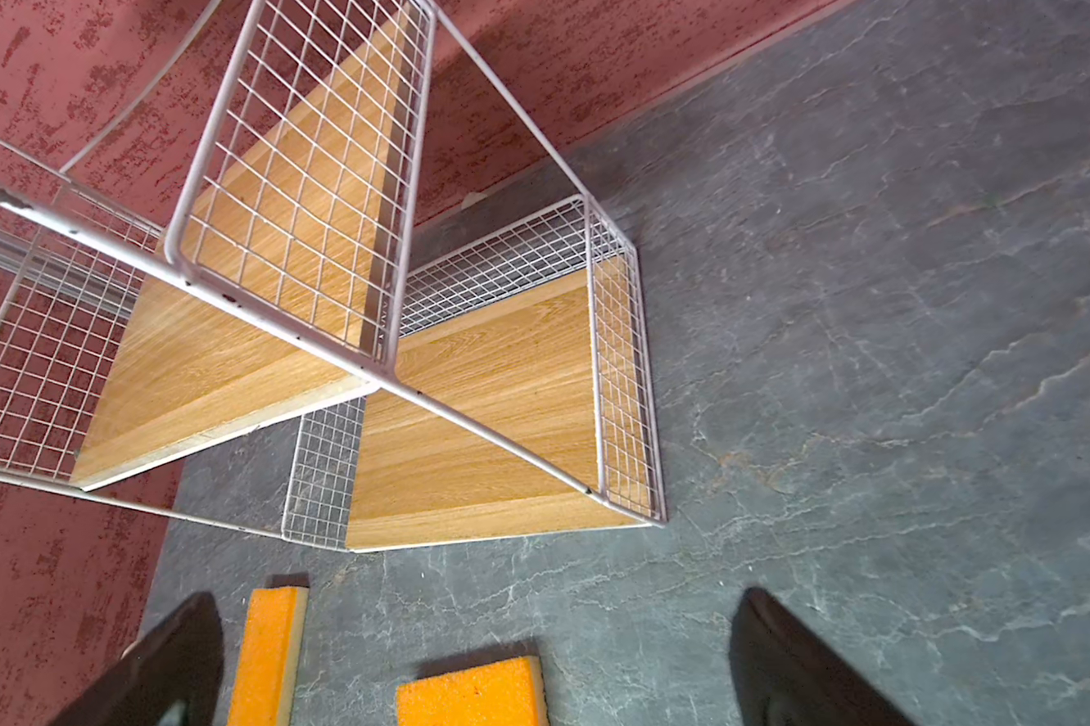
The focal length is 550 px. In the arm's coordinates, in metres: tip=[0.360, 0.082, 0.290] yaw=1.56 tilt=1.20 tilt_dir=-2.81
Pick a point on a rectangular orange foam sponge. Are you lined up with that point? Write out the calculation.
Rectangular orange foam sponge: at (469, 716)
Going straight down, the gripper lands at: (828, 684)
Error right in the picture ≈ -0.211 m
Error up in the picture ≈ -0.011 m
Picture right, in the arm's axes = (cos(yaw), sin(yaw)) = (cos(1.56), sin(1.56)) = (0.011, 1.000)
Picture up, in the arm's axes = (-sin(yaw), cos(yaw)) = (-1.000, 0.011)
Move = error right * picture right + error up * picture up = -0.211 * (0.011, 1.000) + (-0.011) * (-1.000, 0.011) = (0.009, -0.211) m
Target = tip + move = (0.360, 0.082) + (0.009, -0.211) = (0.369, -0.129) m
Length of the move = sqrt(0.009^2 + (-0.211)^2) = 0.211 m
Lined up (within 0.02 m)? 0.211 >= 0.02, so no
